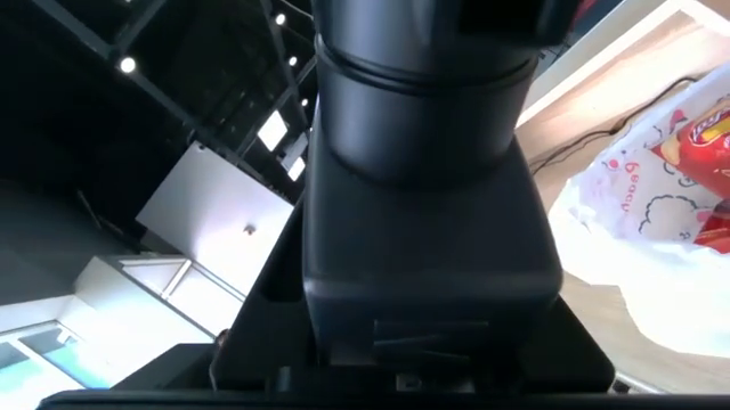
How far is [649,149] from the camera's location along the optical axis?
16.38 inches

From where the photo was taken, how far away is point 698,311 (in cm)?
29.7

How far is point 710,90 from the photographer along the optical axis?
1.247 feet

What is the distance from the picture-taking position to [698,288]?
0.28 m

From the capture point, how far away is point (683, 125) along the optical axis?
389 mm
